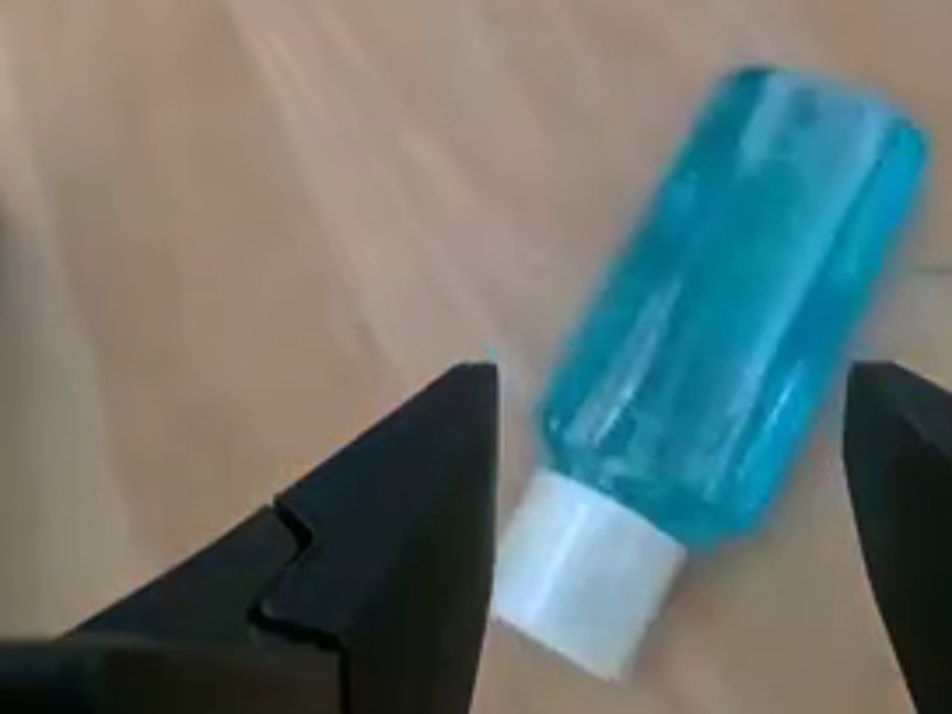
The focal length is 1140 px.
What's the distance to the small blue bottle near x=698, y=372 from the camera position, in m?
The camera is separated from the small blue bottle near x=698, y=372 by 0.152 meters.
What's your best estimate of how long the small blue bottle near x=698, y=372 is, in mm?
Measured along its longest side, the small blue bottle near x=698, y=372 is about 88 millimeters.
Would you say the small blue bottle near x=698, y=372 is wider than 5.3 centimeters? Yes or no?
No.
